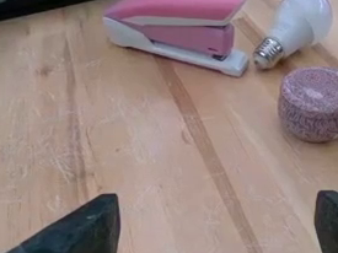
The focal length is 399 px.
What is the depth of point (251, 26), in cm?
46.8
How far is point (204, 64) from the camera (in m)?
0.403
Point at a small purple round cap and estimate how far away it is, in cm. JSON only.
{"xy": [320, 103], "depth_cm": 30.3}
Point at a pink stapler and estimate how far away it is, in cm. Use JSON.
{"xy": [177, 24], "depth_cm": 38.9}
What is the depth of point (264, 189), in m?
0.298
